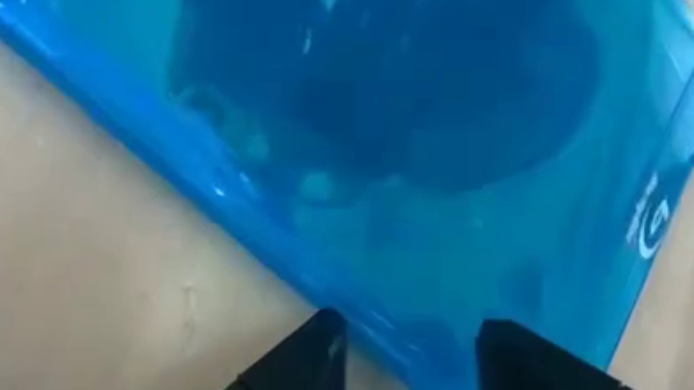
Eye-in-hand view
How much left-right adjustment before the fingers are lined up with the blue jewel case at 391,107 in cm? Leave out the unit. Positive means right.
-0.3

How much farther forward along the approach axis is the blue jewel case at 391,107 than the fingertips in cm? Leave out the unit.
3.5

